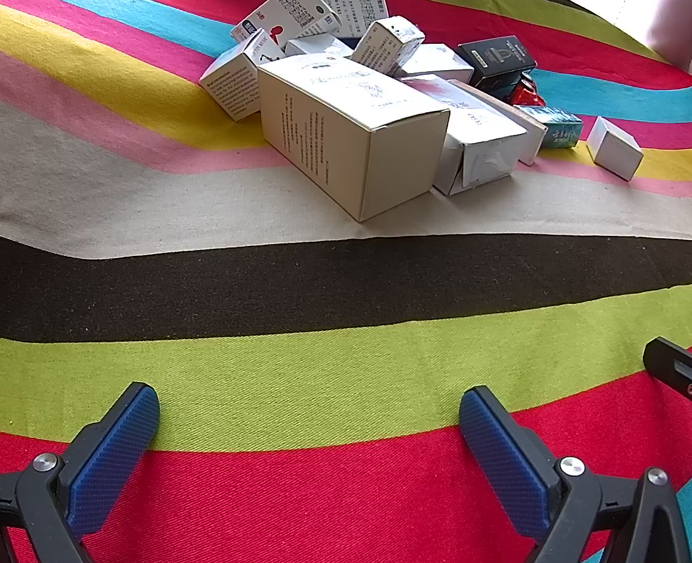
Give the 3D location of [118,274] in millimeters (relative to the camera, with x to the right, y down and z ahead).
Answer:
(-95, -3, 130)

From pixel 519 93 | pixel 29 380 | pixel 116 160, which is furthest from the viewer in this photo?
pixel 519 93

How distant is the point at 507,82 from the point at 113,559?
382mm

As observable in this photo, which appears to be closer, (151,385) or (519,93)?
(151,385)

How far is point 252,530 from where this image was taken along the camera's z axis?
0.082 m

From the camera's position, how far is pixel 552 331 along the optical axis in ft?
0.435

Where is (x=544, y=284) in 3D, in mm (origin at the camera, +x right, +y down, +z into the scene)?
(92, 1, 148)

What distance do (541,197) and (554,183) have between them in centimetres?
2.7

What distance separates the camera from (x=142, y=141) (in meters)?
0.158

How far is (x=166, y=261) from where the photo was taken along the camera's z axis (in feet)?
0.448

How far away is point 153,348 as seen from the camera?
11.3 cm

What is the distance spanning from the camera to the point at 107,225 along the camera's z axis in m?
0.141

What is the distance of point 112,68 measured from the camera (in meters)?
0.135

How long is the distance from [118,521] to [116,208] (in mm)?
138

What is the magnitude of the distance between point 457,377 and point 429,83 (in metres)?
0.182

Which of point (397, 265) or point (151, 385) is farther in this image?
point (397, 265)

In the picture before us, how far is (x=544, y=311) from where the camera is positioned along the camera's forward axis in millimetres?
138

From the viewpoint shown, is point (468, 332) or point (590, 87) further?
point (590, 87)

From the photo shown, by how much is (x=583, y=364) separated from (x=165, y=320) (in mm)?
167

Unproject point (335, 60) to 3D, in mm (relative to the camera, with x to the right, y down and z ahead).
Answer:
(-3, -120, 170)

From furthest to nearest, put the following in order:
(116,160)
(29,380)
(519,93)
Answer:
(519,93) > (116,160) > (29,380)

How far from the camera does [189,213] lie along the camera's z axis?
155 millimetres
